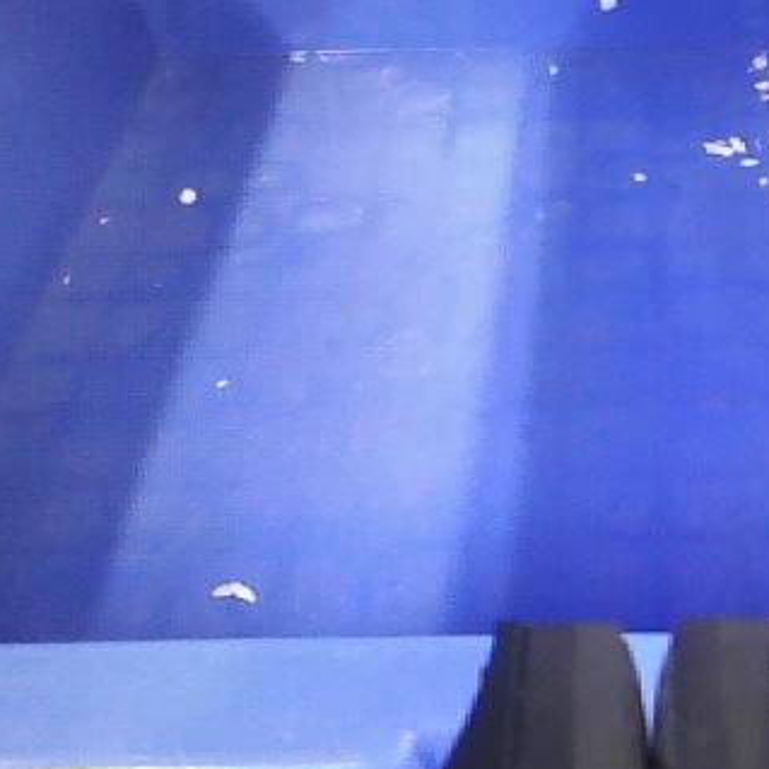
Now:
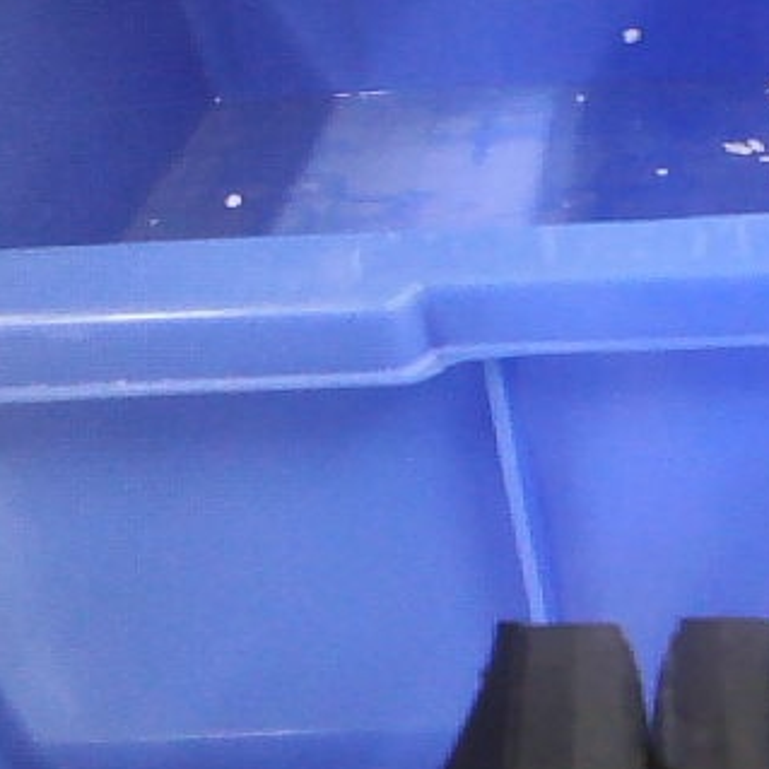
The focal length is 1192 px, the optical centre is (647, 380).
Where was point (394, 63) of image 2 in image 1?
[354, 23]
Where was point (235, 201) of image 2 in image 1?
[189, 197]
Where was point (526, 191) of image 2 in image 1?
[498, 196]
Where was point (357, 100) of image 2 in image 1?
[316, 60]
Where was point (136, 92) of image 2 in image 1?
[78, 76]
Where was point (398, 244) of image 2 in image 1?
[394, 666]
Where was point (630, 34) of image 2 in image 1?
[606, 1]
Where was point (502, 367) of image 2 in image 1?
hidden
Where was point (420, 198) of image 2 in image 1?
[387, 201]
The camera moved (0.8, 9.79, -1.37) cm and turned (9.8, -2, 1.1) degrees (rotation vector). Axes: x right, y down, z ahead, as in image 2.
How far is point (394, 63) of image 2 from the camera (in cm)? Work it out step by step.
Match in image 1: (354, 23)
Lens distortion: small
Corrected for the turn = (354, 23) rotated by (-9.8, 2, -1.1) degrees = (403, 243)
Shift in y = 243 - 63 = 180 px
Pixels from centre = 243 - 380 = -137 px
Depth = (focal length * move down - pixels from centre * move ahead) / shift = (1192 * 9.79 - (-137) * (-1.37)) / 180 = (11669.68 - 187.69) / 180 = 11481.99 / 180 = 63.8 cm
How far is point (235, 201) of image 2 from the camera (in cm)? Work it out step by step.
Match in image 1: (189, 197)
Lens distortion: small
Corrected for the turn = (189, 197) rotated by (-9.8, 2, -1.1) degrees = (239, 412)
Shift in y = 412 - 201 = 211 px
Pixels from centre = 412 - 380 = 32 px
Depth = (focal length * move down - pixels from centre * move ahead) / shift = (1192 * 9.79 - 32 * (-1.37)) / 211 = (11669.68 - (-43.84)) / 211 = 11713.52 / 211 = 55.5 cm
